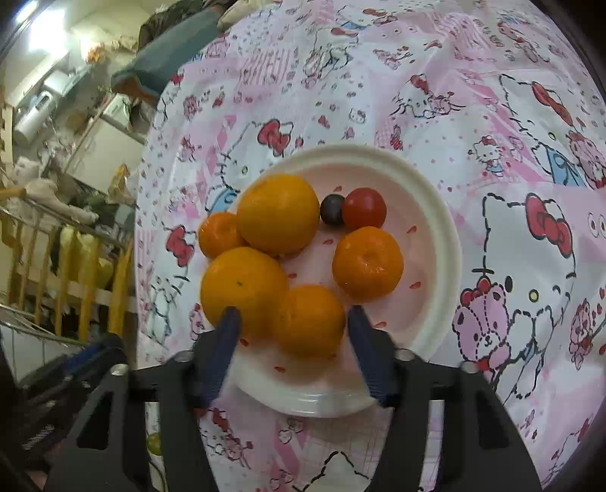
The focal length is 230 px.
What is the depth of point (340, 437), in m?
0.118
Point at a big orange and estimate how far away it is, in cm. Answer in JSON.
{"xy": [242, 290], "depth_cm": 14.1}
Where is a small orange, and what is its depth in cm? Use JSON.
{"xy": [309, 320], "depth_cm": 10.4}
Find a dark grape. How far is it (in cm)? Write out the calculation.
Pixel: (332, 210)
Edges: (331, 227), (333, 193)
Size in pixels = √((333 - 331)² + (227 - 193)²) = 34 px
Physical size ≈ 2.5 cm
Depth = focal length × physical size / size in pixels = 230 × 2.5 / 34 = 16.9 cm
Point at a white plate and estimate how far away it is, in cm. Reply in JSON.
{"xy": [443, 242], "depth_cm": 11.2}
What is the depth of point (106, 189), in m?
1.627
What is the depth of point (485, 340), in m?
0.090
